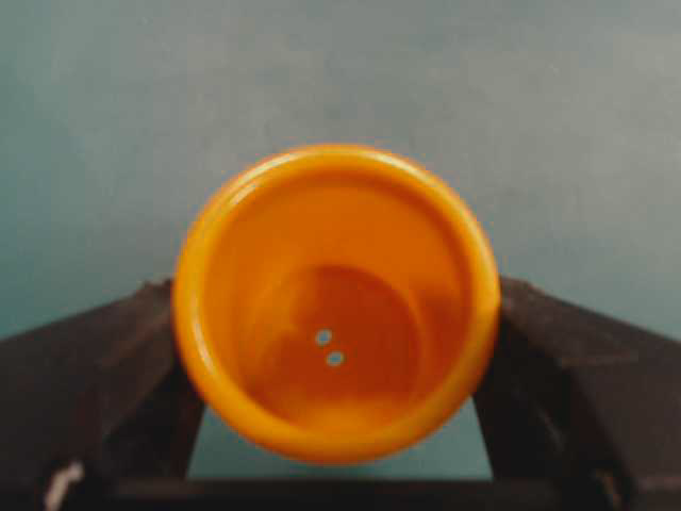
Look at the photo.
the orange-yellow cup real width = 5.4 cm.
